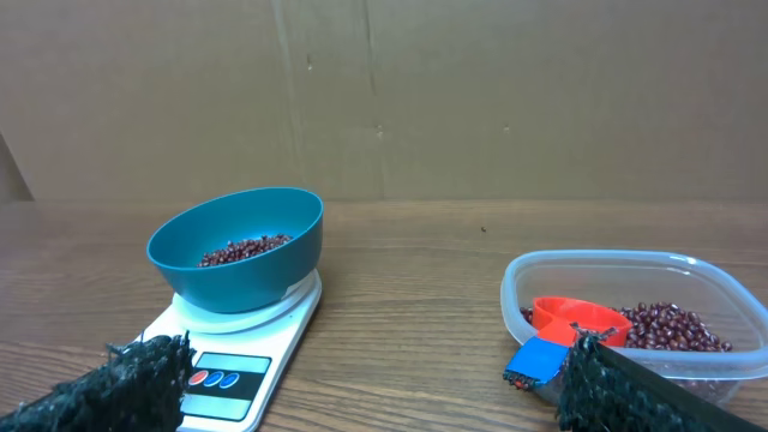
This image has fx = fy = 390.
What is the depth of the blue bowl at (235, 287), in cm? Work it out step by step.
Physical size ≈ 13.8 cm
Edge pixels: (165, 277), (321, 225)
Size in pixels = √((321 − 165)² + (277 − 225)²) = 164 px
Distance from the camera = focal length × physical size / size in pixels = 390 × 13.8 / 164 = 32.8 cm
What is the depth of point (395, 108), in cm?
58.6
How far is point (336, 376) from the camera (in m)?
0.326
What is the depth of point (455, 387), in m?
0.303
